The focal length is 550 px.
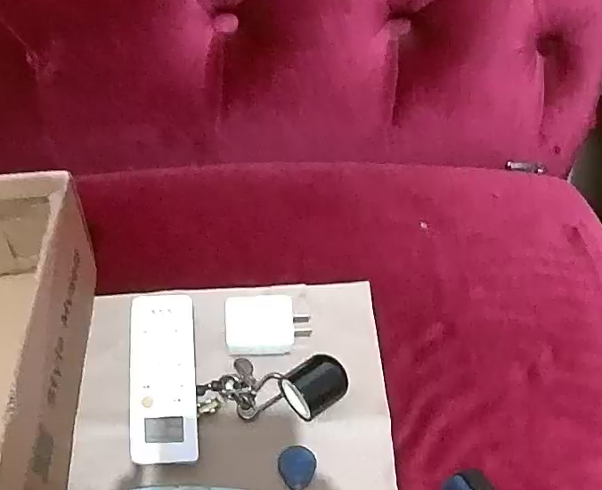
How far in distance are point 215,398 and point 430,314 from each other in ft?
0.636

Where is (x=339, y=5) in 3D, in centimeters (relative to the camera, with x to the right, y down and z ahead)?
(4.4, -23.4, 50.1)

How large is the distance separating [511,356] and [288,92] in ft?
1.077

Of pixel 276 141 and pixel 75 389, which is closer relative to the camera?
pixel 75 389

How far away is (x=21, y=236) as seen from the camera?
411 mm

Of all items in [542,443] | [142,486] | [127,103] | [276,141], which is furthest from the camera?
[276,141]

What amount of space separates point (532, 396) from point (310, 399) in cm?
19.7

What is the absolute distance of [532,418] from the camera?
406 millimetres

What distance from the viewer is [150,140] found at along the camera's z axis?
55.3cm

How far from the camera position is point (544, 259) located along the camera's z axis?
51.6cm

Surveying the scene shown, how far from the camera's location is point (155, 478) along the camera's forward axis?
0.345 m

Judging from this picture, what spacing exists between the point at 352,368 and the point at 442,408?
0.257ft

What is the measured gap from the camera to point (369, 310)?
449 mm

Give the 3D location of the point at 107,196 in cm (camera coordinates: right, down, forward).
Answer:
(-19.3, -5.2, 52.8)

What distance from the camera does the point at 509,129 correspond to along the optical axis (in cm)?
59.9

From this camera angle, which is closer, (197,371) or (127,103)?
(197,371)

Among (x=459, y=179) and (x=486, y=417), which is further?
(x=459, y=179)

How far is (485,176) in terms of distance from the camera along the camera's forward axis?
600 mm

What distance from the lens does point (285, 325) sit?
1.341 feet

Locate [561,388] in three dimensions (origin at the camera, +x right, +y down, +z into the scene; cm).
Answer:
(22.9, 11.5, 42.5)

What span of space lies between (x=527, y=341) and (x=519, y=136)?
10.55 inches

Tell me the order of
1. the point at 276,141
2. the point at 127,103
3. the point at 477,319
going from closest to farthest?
the point at 477,319 → the point at 127,103 → the point at 276,141

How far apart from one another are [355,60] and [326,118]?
7.1cm
